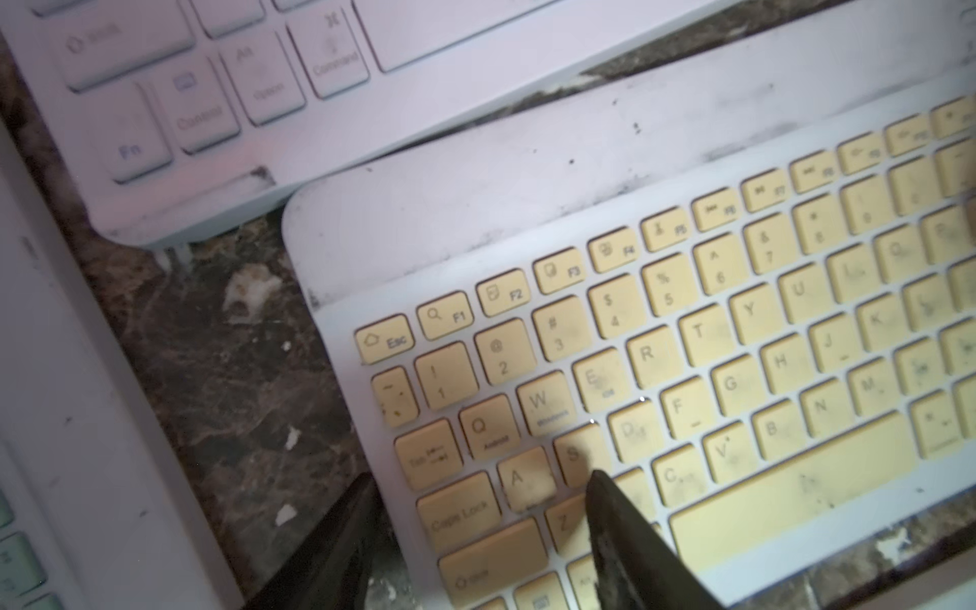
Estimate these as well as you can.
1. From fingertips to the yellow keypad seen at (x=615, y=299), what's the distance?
2.4 inches
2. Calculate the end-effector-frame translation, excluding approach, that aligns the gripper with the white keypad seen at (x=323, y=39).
Left 1.5 inches; up 4.1 inches
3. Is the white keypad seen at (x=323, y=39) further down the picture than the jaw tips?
Nope
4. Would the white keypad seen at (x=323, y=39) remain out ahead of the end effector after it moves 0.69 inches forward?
Yep
